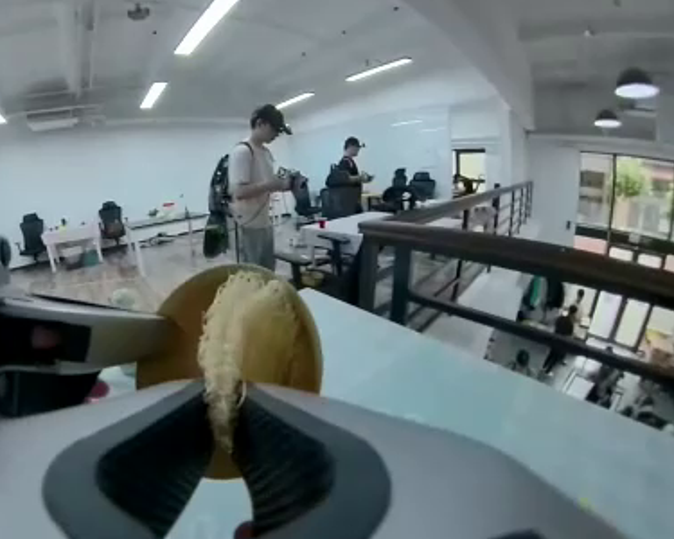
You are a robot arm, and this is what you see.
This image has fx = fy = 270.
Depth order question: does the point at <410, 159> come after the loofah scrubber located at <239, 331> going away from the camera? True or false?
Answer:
True
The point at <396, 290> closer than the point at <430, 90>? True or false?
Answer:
True
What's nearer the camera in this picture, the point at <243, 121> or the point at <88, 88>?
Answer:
The point at <88, 88>
